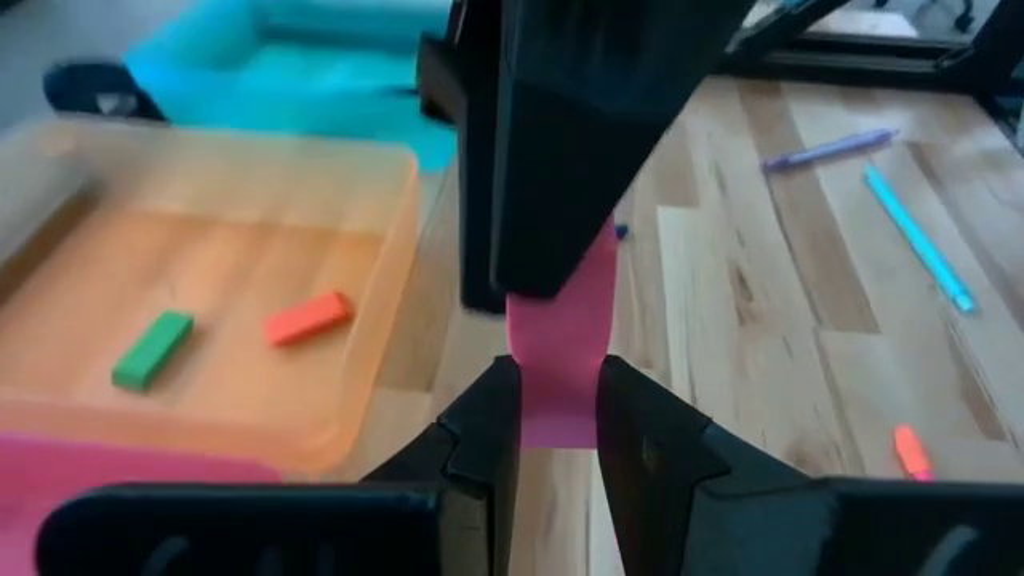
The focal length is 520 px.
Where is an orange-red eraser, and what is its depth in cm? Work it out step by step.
Pixel: (308, 317)
Edge pixels: (266, 334), (350, 302)
Size in pixels = sqrt((350 - 266)^2 + (334 - 302)^2) = 90 px
True size ≈ 5.0 cm
Depth = focal length * true size / size in pixels = 520 * 5.0 / 90 = 28.9 cm
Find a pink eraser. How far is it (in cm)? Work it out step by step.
Pixel: (560, 338)
Edge pixels: (507, 329), (609, 336)
Size in pixels = sqrt((609 - 507)^2 + (336 - 329)^2) = 102 px
True size ≈ 2.0 cm
Depth = focal length * true size / size in pixels = 520 * 2.0 / 102 = 10.2 cm
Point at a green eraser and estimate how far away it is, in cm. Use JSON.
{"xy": [152, 351], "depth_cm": 28.5}
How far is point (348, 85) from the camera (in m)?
0.476
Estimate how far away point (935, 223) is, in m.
0.375
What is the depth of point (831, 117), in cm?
46.1
